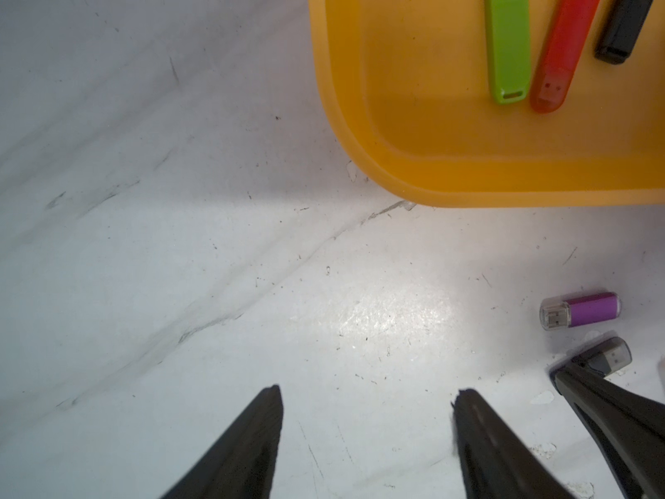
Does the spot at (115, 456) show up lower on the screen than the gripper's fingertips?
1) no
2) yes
2
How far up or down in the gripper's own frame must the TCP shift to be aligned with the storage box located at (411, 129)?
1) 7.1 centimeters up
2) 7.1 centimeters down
1
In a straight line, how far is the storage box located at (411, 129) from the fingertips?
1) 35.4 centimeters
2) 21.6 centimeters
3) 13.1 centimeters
3
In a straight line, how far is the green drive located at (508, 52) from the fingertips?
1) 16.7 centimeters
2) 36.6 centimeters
1
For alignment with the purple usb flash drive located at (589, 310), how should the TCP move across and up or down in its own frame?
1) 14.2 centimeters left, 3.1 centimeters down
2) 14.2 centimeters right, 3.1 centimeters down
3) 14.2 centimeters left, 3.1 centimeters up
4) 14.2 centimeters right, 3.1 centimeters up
2
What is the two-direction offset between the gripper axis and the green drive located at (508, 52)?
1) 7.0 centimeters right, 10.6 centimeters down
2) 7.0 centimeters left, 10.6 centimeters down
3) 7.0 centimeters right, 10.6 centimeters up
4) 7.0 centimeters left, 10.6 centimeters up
3
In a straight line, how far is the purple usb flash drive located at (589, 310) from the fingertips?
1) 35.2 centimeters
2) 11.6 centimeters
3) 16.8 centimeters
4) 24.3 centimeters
3
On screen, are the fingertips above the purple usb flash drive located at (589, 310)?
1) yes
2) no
2
